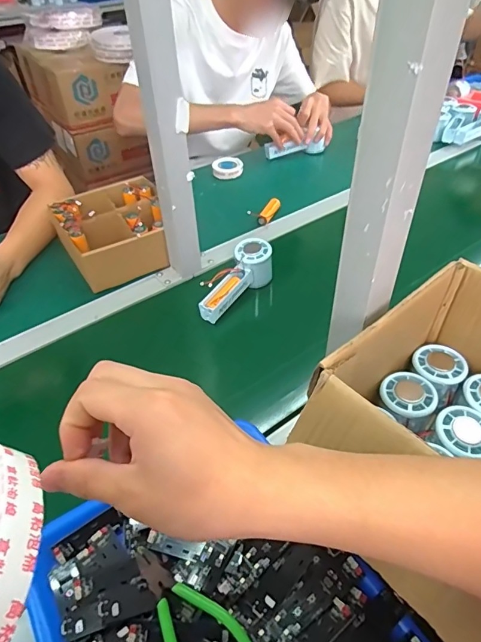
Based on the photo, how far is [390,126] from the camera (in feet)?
0.950

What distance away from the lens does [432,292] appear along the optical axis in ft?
1.365

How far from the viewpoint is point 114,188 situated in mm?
805

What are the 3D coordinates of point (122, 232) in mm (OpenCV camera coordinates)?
(-194, -146, 729)

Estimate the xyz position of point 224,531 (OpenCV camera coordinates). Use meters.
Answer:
(-0.008, 0.109, 0.224)

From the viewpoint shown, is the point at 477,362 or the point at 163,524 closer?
the point at 163,524

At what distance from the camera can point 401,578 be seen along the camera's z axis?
299 mm

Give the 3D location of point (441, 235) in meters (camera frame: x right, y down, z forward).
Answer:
(1.103, -0.469, 2.367)

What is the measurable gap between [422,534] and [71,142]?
1591 millimetres

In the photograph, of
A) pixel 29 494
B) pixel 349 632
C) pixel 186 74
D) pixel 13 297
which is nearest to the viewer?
pixel 29 494

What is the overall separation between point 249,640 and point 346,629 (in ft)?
0.250

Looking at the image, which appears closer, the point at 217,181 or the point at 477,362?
the point at 477,362

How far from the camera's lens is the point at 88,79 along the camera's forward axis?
4.416 feet

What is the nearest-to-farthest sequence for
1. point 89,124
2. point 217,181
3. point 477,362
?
point 477,362
point 217,181
point 89,124

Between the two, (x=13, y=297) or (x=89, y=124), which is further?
(x=89, y=124)

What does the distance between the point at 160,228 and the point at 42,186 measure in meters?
0.317

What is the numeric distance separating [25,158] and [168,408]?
0.831 metres

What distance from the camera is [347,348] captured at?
0.358 meters

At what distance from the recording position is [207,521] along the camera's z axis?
0.732 feet

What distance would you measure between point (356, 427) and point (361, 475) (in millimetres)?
97

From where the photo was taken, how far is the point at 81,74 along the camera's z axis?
4.361ft

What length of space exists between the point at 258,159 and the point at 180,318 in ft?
1.710

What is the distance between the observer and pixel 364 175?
1.064 feet
